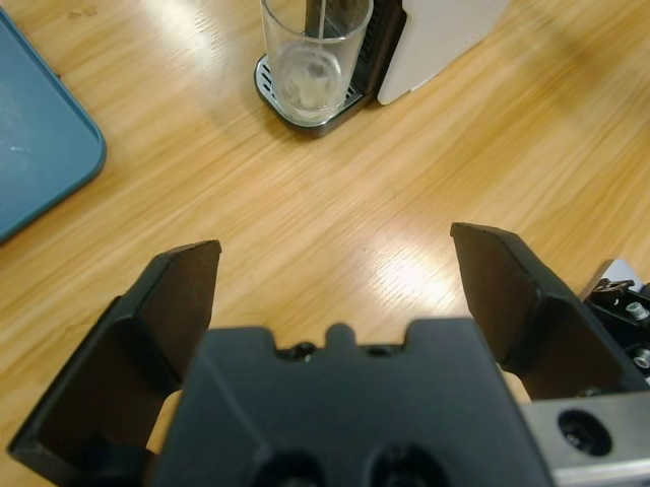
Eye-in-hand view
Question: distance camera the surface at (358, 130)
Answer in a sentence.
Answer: The camera is 29.7 centimetres from the surface at (358, 130).

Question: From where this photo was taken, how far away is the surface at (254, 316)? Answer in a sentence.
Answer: The surface at (254, 316) sits about 24.9 centimetres away.

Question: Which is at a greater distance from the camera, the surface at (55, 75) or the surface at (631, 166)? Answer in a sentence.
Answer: I think the surface at (631, 166).

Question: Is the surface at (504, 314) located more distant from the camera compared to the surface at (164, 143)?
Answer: No.

